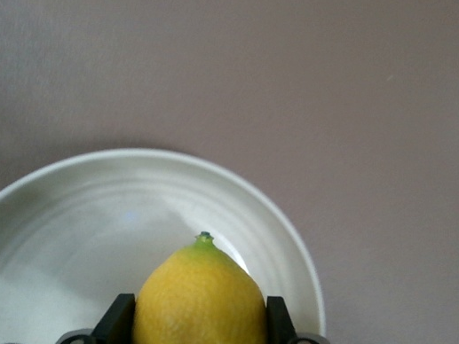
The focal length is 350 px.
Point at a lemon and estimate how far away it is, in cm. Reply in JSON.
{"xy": [198, 316], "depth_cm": 13.1}
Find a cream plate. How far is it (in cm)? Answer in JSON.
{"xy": [42, 240], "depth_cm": 16.7}
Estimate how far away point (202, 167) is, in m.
0.169
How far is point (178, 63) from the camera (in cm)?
19.1
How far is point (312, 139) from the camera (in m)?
0.213
